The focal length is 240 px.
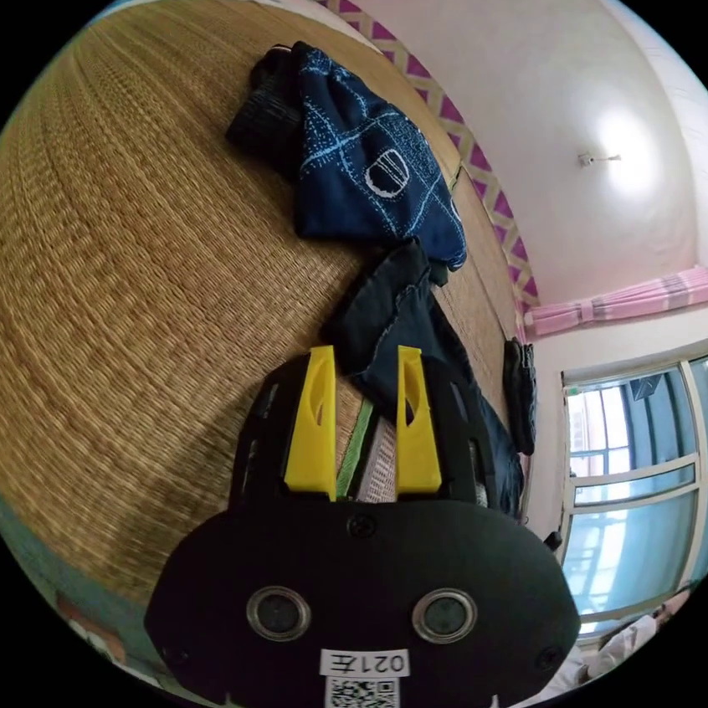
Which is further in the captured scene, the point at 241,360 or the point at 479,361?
the point at 479,361

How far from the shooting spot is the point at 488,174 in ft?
4.68

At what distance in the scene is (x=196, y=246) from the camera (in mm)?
139

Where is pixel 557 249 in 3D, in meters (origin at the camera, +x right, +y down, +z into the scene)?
(1.917, -0.977, 1.587)

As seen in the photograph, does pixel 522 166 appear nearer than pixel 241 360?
No

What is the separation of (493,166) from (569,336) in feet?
5.60

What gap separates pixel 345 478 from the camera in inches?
8.27

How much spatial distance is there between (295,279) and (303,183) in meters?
0.09

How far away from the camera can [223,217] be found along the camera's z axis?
6.07 inches

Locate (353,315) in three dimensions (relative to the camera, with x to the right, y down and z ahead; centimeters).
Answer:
(-0.1, -3.7, 22.3)

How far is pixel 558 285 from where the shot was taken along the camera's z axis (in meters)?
1.83

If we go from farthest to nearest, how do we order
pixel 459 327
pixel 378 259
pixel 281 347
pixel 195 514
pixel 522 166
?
pixel 522 166
pixel 459 327
pixel 378 259
pixel 281 347
pixel 195 514

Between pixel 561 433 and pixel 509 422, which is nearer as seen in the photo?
pixel 509 422

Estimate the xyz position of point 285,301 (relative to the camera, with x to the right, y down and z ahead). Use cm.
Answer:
(-5.7, -4.3, 19.0)

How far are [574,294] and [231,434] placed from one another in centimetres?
297.7

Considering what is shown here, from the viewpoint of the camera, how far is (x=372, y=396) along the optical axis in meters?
0.25

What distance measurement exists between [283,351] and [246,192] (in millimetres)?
147

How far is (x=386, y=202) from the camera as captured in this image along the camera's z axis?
0.757ft

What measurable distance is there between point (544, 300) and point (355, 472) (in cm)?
282.9

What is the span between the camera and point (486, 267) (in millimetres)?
938

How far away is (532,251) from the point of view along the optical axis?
1.74 metres

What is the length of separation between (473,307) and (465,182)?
1158 millimetres

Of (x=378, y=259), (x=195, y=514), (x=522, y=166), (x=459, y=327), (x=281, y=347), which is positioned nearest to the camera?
(x=195, y=514)
